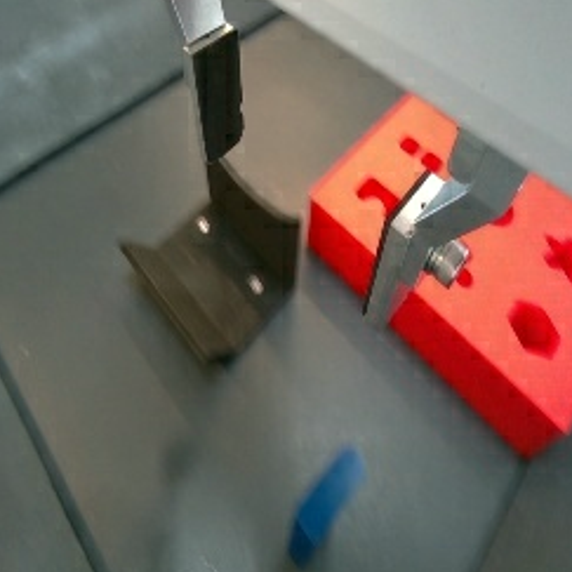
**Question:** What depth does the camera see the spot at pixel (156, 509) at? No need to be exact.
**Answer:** 26cm

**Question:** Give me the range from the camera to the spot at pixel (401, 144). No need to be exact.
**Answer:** 37cm

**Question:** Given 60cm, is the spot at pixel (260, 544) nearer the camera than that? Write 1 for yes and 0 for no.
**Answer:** 1

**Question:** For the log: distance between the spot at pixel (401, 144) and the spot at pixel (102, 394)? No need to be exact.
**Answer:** 33cm

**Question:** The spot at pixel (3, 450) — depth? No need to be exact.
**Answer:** 25cm

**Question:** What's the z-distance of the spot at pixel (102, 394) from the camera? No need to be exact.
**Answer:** 30cm

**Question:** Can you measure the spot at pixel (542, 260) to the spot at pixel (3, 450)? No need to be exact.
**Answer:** 43cm

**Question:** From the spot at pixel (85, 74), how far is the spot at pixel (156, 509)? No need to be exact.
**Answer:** 38cm

